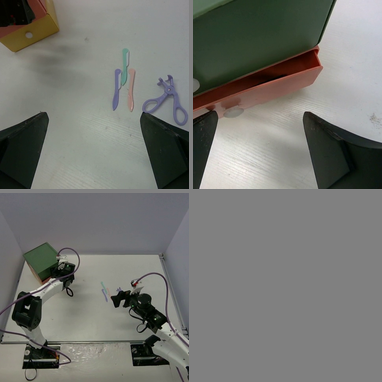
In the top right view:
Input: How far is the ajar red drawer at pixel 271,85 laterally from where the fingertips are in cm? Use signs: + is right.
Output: 1.0
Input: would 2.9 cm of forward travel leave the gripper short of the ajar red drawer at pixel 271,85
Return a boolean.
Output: False
